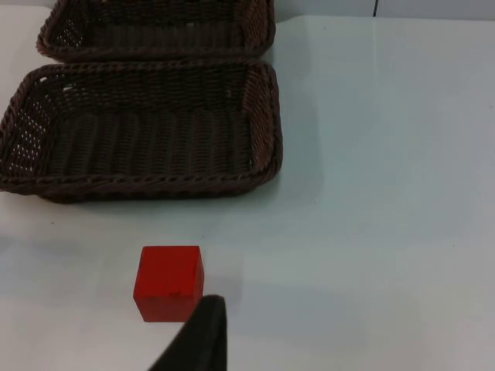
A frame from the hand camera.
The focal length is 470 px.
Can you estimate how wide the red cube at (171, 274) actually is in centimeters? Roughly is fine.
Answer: About 6cm across.
